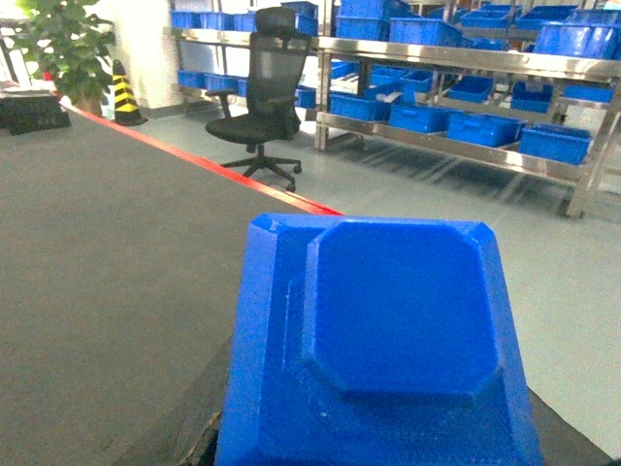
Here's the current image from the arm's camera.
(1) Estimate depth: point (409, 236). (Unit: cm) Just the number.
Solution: 6.5
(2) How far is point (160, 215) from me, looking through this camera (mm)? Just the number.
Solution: 622
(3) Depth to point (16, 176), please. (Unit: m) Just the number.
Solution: 0.742
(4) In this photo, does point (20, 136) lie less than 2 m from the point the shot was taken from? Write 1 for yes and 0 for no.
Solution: 1
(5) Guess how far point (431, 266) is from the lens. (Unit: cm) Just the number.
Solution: 6.5
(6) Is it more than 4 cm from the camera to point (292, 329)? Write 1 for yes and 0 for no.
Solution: 1
